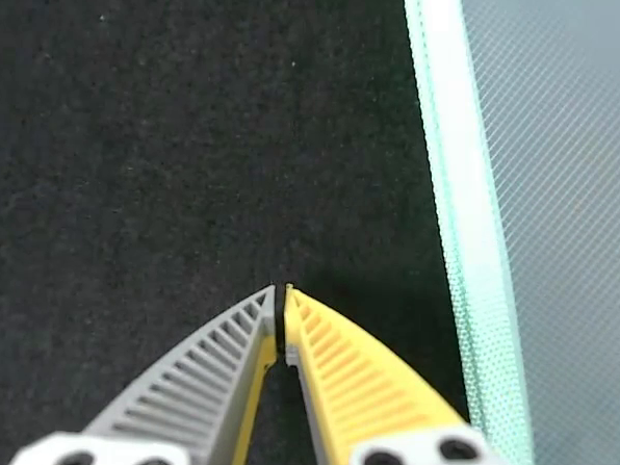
Looking through the camera, point (x=320, y=13) is about 14.0cm away.
Along the camera's viewing axis, point (x=407, y=20) is 13.9cm out.
The image puts point (x=302, y=169) at a depth of 13.6cm.
The estimated depth of point (x=484, y=422) from the camera is 13.2cm.
The distance from the camera to point (x=70, y=63) is 13.9cm.
From where the picture was taken, point (x=135, y=438) is about 8.3cm away.
In camera coordinates, point (x=88, y=136) has a depth of 13.7cm.
From point (x=407, y=20) to point (x=302, y=169) it is 5.4cm.
